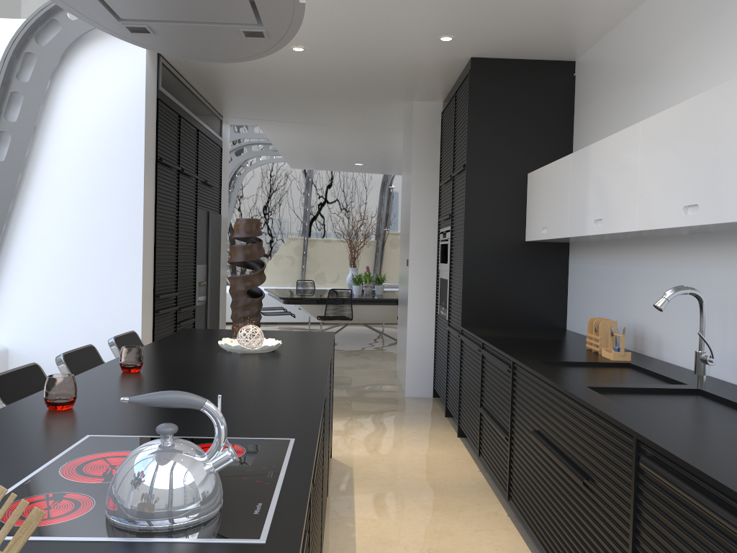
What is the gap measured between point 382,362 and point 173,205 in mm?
3878

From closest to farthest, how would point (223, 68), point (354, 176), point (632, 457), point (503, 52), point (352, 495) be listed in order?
point (632, 457) < point (352, 495) < point (503, 52) < point (223, 68) < point (354, 176)

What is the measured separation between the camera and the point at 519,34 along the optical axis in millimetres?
4322

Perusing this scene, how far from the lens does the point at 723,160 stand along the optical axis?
232 cm

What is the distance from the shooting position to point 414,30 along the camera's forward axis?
4.31 m

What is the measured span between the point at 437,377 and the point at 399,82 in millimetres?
2737

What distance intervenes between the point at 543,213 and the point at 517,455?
6.05 ft

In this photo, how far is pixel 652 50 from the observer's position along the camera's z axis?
11.9 ft

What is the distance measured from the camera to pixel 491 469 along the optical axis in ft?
12.5

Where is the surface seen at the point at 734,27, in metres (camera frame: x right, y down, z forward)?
(1.63, -1.11, 2.85)

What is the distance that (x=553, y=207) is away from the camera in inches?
167

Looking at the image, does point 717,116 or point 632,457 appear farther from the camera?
point 717,116

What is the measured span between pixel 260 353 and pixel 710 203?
213 centimetres

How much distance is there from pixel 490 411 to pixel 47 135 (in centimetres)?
369

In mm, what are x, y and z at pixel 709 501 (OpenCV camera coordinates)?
(817, 539, 1530)

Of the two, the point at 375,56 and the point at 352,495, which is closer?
the point at 352,495

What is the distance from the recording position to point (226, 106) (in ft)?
21.9

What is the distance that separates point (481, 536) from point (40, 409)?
214 cm

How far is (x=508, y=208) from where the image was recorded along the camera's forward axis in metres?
4.87

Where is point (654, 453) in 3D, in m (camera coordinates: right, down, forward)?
(0.82, 0.51, 1.82)

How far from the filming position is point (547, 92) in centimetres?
485

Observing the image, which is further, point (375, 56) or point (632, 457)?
point (375, 56)

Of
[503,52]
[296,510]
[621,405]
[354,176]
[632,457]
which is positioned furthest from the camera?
[354,176]
